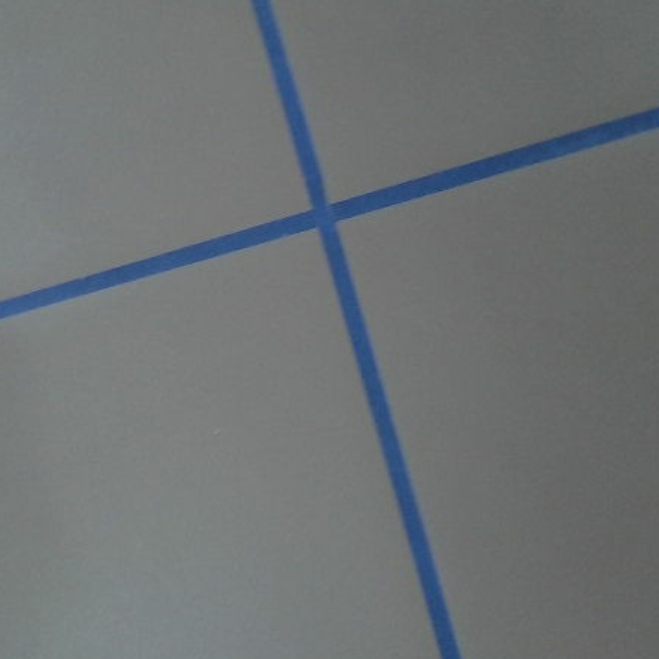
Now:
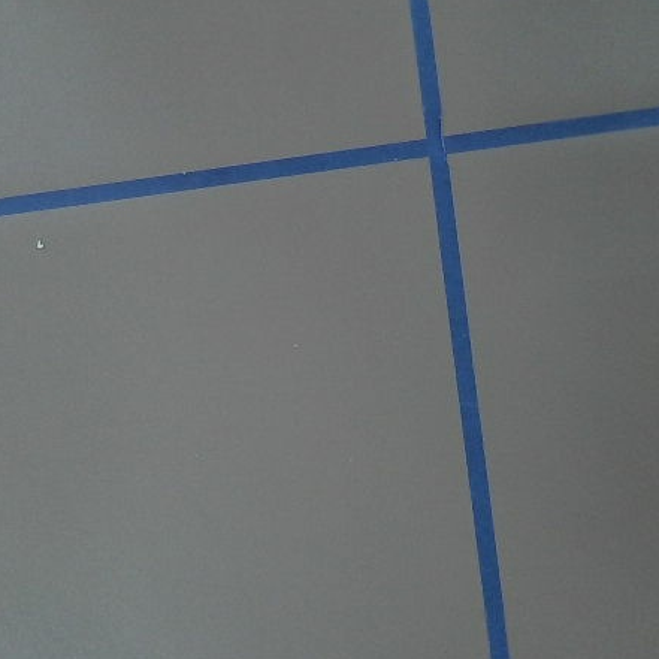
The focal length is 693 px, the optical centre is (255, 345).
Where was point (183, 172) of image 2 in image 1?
[83, 276]
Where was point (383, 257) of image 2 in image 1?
[286, 333]
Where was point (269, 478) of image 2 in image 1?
[208, 562]
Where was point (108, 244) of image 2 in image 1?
[24, 355]
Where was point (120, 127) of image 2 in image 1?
[19, 241]
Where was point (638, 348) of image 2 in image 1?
[554, 392]
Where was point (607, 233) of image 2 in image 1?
[506, 279]
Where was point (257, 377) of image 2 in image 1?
[183, 465]
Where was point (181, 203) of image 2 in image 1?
[86, 307]
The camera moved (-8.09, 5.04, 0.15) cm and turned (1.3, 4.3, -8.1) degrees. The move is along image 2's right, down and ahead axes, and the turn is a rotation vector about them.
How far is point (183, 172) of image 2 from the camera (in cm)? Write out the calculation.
Same point in image 1: (83, 276)
Lens distortion: small
Without the rotation = (83, 276) rotated by (-1.3, -4.3, 8.1) degrees = (38, 263)
Parallax in x = 38 − 183 = -145 px
Pixels from centre = 38 − 255 = -217 px
Depth = (focal length × move right − pixels from centre × move ahead) / parallax = (693 × (-8.09) − (-217) × 0.15) / (-145) = (-5606.37 − (-32.55)) / (-145) = -5573.82 / (-145) = 38.4 cm
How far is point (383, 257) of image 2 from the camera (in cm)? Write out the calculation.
Same point in image 1: (286, 333)
Lens distortion: small
Without the rotation = (286, 333) rotated by (-1.3, -4.3, 8.1) degrees = (234, 349)
Parallax in x = 234 − 383 = -149 px
Pixels from centre = 234 − 255 = -21 px
Depth = (focal length × move right − pixels from centre × move ahead) / parallax = (693 × (-8.09) − (-21) × 0.15) / (-149) = (-5606.37 − (-3.15)) / (-149) = -5603.22 / (-149) = 37.6 cm
